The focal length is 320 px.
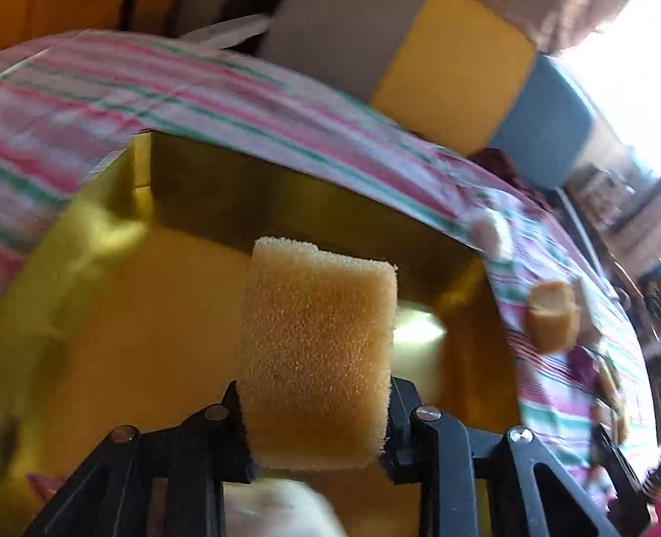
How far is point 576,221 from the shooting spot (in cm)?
83.4

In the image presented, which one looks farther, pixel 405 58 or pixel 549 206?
pixel 549 206

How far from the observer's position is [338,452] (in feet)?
0.205

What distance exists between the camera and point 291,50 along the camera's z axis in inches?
29.70

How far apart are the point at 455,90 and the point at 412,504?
971 mm

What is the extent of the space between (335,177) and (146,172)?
17.4 centimetres

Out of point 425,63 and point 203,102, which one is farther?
point 425,63

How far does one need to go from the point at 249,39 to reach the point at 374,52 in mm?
372

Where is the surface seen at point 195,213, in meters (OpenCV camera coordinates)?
(-0.095, -0.039, 0.206)

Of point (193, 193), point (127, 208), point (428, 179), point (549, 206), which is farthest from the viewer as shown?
point (549, 206)

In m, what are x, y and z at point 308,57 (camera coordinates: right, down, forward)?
(-0.058, -0.610, 0.765)

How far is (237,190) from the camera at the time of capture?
206 mm

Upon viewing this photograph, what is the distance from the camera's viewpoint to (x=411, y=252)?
0.240 m

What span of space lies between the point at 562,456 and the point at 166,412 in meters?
0.345

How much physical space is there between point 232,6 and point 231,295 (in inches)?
40.20

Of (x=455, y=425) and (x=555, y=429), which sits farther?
(x=555, y=429)

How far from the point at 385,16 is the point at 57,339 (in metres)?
0.977

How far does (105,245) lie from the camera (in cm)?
16.2

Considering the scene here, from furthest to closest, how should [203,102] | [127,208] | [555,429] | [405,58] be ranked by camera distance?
1. [405,58]
2. [203,102]
3. [555,429]
4. [127,208]

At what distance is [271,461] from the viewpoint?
6.3 cm

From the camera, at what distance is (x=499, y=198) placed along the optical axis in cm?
44.7

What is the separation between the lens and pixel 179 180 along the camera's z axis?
197 mm

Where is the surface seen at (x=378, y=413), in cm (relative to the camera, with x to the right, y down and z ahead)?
(1.1, 3.2, 6.4)
